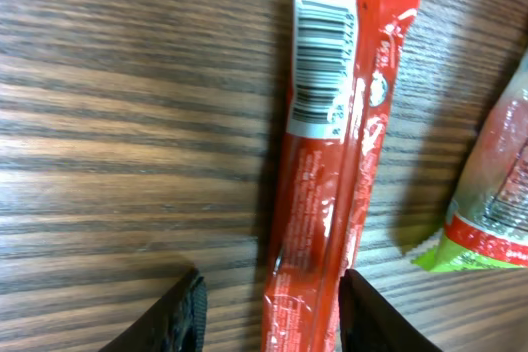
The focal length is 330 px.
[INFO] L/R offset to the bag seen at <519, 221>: Right: 8.3 cm
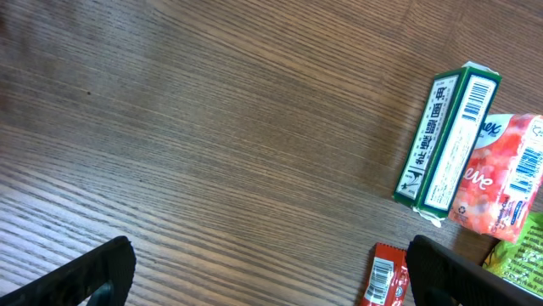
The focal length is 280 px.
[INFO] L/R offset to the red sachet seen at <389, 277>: Right: 8.8 cm
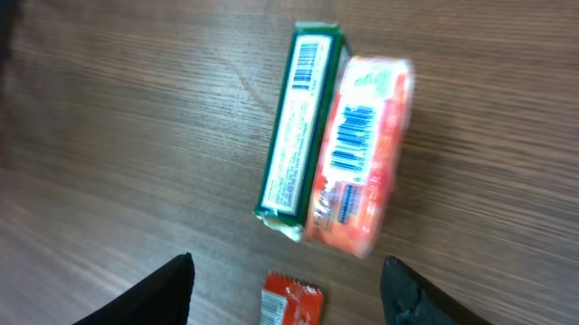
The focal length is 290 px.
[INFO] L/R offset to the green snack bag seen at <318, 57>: Right: 1.4 cm
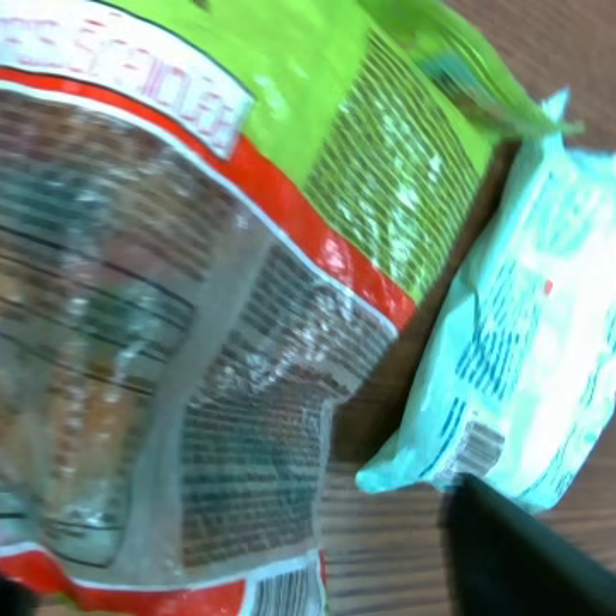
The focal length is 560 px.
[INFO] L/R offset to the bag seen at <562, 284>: Right: 9.5 cm
